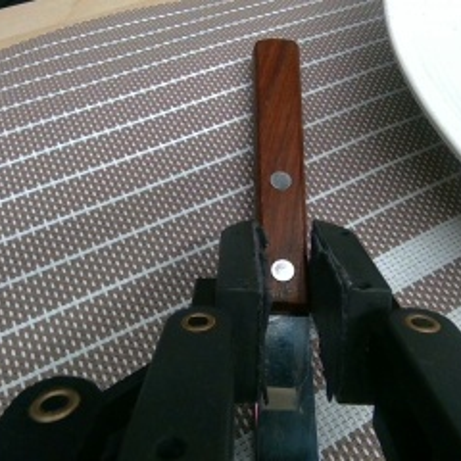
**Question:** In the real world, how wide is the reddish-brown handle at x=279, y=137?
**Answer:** The true width of the reddish-brown handle at x=279, y=137 is 1.2 centimetres.

